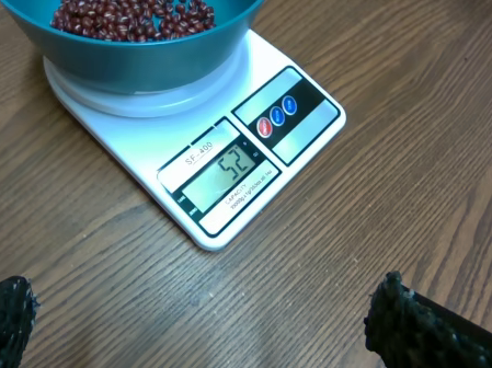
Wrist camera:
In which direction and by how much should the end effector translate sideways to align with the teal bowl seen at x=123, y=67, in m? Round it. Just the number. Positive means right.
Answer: -0.04
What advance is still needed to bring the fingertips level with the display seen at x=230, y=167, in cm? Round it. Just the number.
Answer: 14
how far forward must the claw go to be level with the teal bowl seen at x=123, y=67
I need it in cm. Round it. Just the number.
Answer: 12
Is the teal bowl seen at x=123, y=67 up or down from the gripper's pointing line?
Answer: up
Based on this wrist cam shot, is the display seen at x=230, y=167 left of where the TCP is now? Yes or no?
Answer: no
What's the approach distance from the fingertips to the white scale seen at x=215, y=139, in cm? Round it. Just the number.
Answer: 15
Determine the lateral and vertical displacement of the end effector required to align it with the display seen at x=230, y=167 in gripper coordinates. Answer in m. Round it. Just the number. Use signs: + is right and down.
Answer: [0.01, 0.03]
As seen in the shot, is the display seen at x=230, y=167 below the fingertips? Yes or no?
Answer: no
